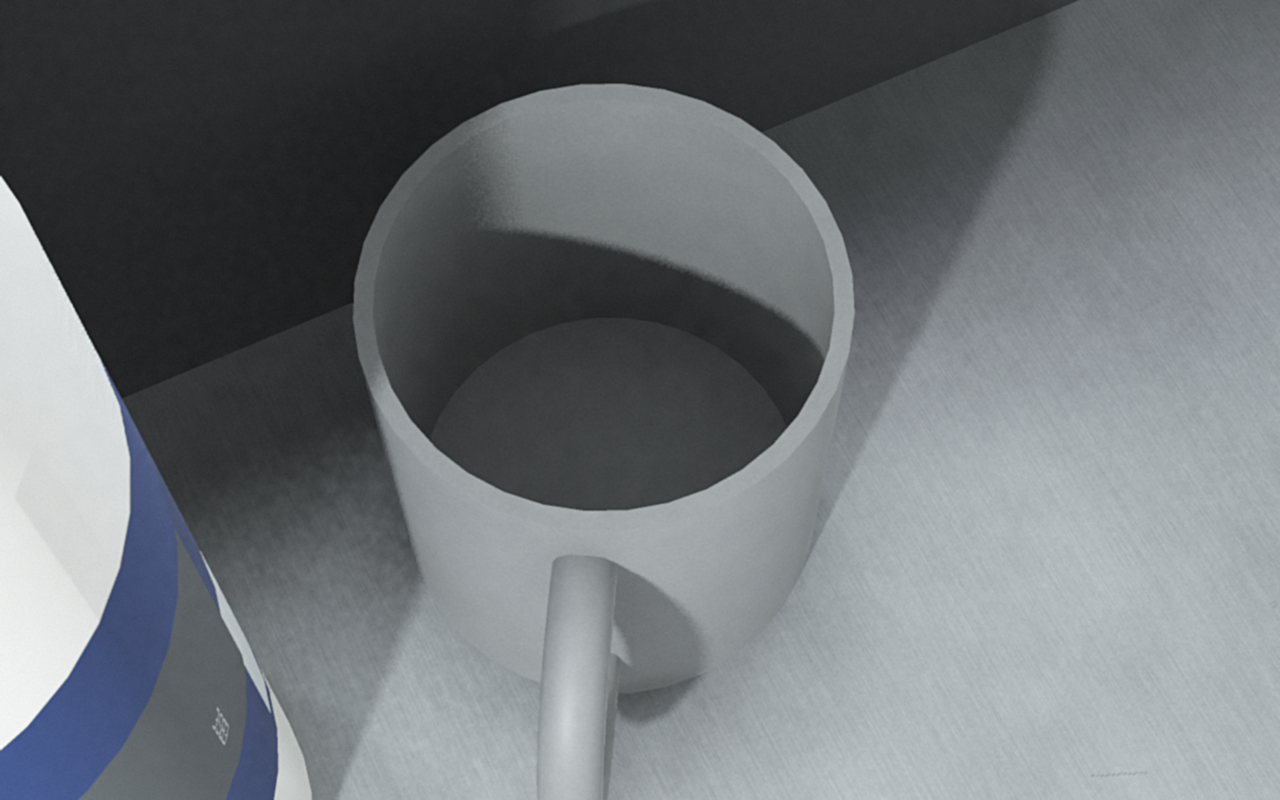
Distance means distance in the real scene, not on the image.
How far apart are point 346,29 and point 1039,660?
0.541 ft

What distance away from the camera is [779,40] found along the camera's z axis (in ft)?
1.350

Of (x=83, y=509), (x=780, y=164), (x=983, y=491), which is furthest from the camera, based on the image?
(x=983, y=491)

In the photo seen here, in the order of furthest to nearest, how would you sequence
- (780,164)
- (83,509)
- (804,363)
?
(804,363) → (780,164) → (83,509)

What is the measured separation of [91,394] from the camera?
0.754ft

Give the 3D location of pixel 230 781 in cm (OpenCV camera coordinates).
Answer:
(-5.8, 5.4, 31.2)

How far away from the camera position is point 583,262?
15.62 inches

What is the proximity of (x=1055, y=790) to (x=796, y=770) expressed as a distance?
45 mm

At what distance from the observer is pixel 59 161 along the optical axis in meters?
0.343

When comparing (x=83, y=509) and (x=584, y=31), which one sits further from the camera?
(x=584, y=31)

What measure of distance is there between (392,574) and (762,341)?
0.080 meters

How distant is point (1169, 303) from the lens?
1.390ft

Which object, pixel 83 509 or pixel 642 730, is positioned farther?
pixel 642 730

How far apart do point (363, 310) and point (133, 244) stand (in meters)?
0.061

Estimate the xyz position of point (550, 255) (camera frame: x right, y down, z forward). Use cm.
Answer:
(-1.6, -2.6, 39.2)

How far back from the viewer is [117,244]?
1.214 ft

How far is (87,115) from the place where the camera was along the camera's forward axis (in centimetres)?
33.6

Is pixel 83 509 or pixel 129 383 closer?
pixel 83 509

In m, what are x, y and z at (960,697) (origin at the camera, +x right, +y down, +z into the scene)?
(0.057, 0.053, 0.391)

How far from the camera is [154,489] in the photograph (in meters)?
0.263

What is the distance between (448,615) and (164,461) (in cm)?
6.3

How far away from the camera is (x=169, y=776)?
0.283m

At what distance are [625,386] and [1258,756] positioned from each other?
132 mm
